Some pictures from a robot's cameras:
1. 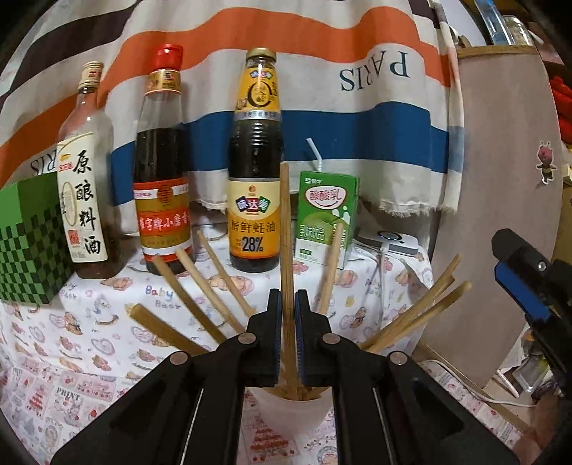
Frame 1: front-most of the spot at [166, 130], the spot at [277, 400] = spot at [277, 400]
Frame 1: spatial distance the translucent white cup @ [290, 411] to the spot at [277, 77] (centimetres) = 33
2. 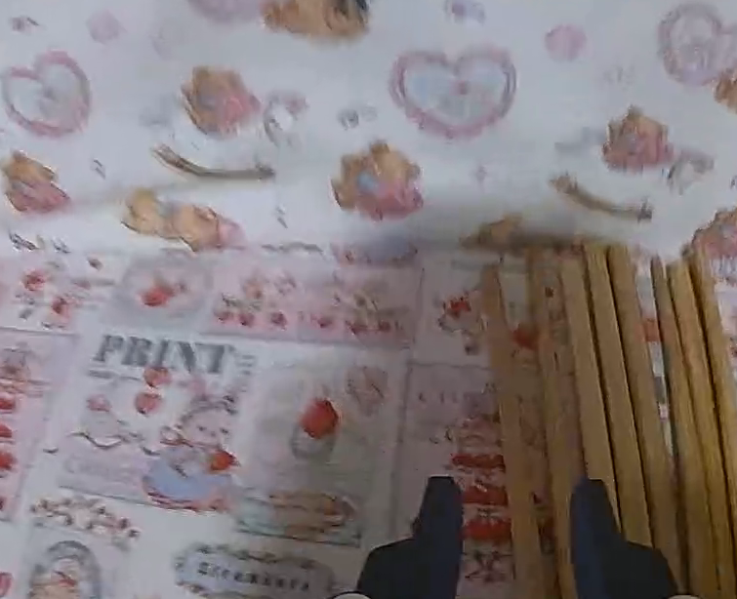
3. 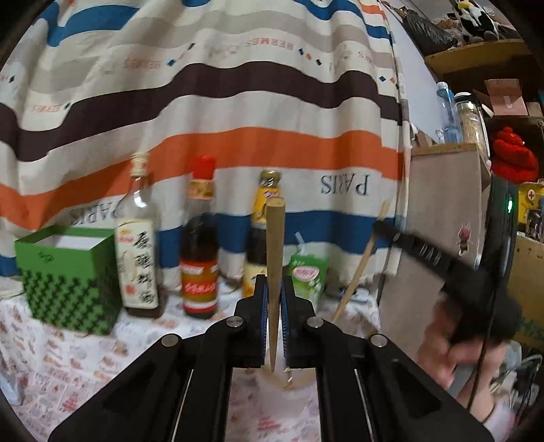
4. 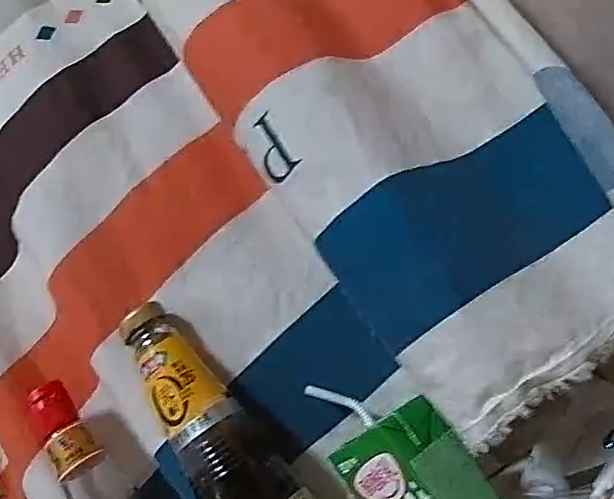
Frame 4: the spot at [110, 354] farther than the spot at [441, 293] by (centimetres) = 13
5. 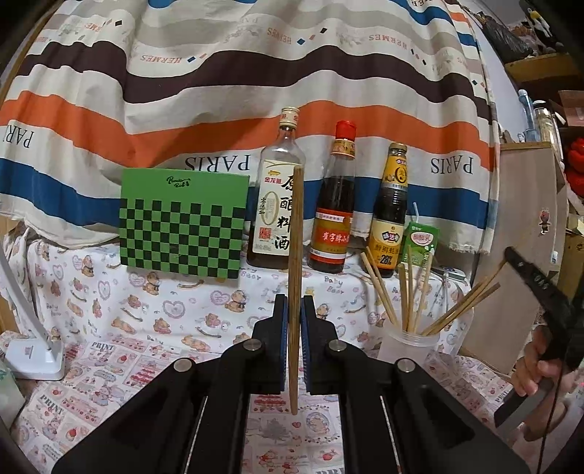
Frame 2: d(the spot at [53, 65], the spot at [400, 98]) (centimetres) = 11
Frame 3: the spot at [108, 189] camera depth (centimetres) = 29
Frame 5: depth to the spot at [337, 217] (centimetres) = 35
